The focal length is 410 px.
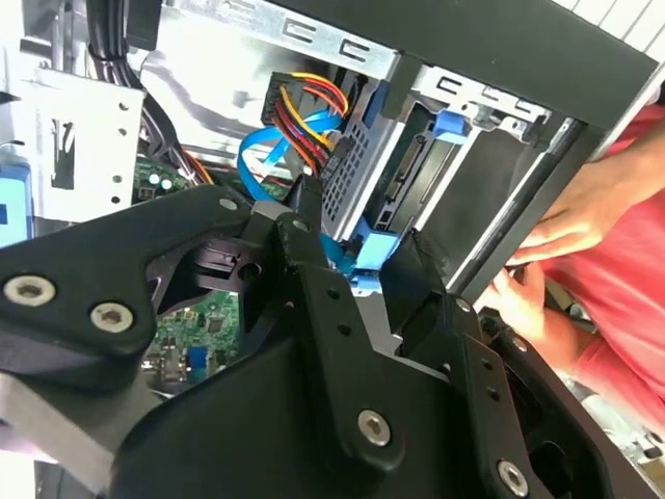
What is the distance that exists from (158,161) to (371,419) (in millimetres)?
232

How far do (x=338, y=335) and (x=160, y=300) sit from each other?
0.040 metres

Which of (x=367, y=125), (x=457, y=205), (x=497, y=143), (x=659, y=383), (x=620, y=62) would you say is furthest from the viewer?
(x=659, y=383)

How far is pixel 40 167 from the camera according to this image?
5.94 inches

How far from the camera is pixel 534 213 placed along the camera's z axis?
0.238m

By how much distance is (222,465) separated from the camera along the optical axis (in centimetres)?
5.5

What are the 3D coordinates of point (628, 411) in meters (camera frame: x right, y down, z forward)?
(0.504, 0.277, 0.689)

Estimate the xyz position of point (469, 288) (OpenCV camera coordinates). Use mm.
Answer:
(90, 27, 268)

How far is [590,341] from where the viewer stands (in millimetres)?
755

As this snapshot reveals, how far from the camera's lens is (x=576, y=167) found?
223mm

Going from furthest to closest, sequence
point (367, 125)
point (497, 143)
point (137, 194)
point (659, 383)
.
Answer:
point (659, 383), point (137, 194), point (497, 143), point (367, 125)

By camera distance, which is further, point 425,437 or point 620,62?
point 620,62

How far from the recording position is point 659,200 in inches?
23.29

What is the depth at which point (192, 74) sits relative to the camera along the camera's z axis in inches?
11.71

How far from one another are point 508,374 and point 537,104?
0.139m

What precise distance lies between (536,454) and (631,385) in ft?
2.444

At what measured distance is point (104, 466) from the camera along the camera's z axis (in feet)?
0.185

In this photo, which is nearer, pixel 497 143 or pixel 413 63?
pixel 413 63

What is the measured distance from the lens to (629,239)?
615 millimetres

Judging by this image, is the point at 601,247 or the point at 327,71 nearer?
the point at 327,71

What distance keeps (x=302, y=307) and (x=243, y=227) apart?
0.033m

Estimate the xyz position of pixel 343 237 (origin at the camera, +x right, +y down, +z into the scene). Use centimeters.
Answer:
(0.8, -0.6, 24.5)

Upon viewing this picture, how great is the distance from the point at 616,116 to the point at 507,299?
35.6 centimetres
